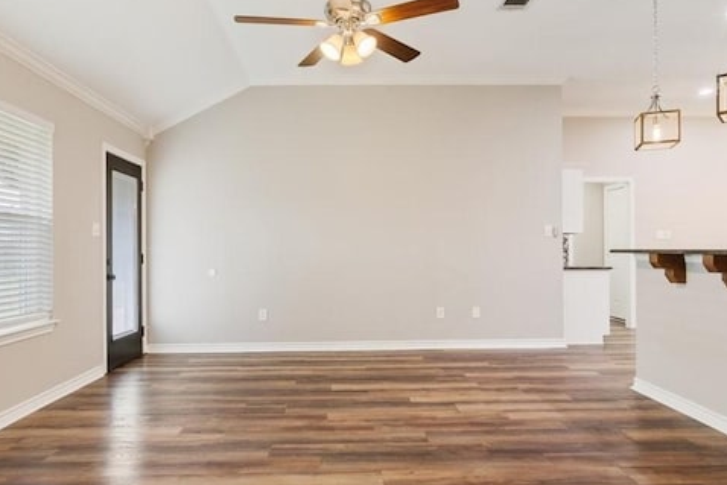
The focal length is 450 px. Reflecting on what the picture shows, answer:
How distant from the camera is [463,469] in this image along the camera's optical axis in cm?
241

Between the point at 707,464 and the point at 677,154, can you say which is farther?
the point at 677,154

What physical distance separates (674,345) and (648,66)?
10.2ft

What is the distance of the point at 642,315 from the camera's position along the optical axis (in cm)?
376

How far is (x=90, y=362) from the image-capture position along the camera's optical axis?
3.98 meters

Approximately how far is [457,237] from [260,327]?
8.04 ft

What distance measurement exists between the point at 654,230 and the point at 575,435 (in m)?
4.88

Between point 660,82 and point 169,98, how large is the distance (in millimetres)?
5500

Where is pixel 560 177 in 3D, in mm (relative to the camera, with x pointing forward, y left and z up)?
(5265, -2238, 749)

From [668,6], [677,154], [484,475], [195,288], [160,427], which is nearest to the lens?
[484,475]

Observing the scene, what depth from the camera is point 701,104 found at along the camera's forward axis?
622cm

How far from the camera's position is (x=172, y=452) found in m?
2.57

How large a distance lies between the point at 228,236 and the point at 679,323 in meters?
4.23

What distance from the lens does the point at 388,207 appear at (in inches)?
204

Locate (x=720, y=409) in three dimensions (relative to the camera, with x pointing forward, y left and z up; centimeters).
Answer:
(299, -227, -107)

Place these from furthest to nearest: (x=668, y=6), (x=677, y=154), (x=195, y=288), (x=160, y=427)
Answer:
(x=677, y=154), (x=195, y=288), (x=668, y=6), (x=160, y=427)

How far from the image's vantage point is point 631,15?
3.86 meters

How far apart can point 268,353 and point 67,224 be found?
237 centimetres

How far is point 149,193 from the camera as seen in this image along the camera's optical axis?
16.5 ft

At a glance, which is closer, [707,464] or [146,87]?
[707,464]

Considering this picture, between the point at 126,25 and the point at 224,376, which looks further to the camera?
the point at 224,376

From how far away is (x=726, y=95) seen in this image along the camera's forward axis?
2.86 m

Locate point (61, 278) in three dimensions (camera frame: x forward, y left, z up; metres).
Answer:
(3.59, 2.46, -0.30)
